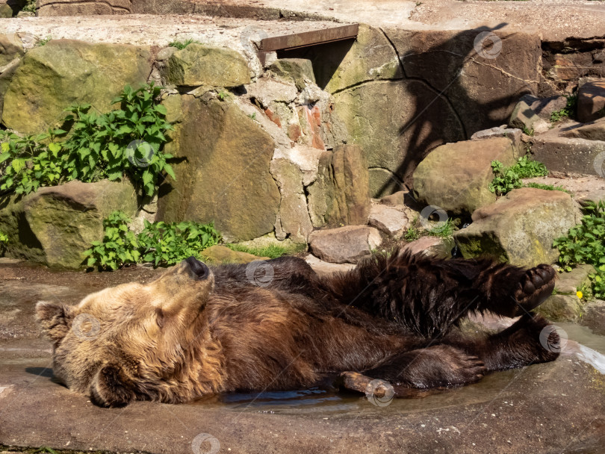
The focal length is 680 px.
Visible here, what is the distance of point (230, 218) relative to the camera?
7262 millimetres

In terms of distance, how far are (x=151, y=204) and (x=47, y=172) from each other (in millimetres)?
1125

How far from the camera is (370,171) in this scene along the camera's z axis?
9.21 meters

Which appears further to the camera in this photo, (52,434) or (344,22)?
(344,22)

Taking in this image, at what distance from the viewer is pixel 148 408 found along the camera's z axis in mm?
3184

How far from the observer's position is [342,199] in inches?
296

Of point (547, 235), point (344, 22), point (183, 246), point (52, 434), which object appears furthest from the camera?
point (344, 22)

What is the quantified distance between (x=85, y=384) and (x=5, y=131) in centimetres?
459

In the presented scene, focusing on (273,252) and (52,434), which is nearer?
(52,434)

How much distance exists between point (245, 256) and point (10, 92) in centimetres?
312

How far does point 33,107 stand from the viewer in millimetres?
7215

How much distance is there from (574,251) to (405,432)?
3.62 metres

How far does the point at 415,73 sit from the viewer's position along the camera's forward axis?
8641 mm

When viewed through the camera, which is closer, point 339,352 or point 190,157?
point 339,352

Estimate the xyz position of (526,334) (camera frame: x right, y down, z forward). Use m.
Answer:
(1.34, 0.64, 4.05)

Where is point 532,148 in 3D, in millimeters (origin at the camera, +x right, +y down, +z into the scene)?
(2477, -847, 7293)

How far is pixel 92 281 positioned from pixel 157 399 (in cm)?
298

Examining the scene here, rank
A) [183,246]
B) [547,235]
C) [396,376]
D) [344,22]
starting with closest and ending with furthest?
1. [396,376]
2. [547,235]
3. [183,246]
4. [344,22]

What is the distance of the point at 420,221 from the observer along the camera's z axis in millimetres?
7445

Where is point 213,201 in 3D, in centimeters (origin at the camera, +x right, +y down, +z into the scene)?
(-95, -27, 723)

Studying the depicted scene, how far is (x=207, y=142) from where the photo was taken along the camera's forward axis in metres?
7.23

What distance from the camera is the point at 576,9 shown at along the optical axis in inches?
331

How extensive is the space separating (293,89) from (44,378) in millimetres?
5026
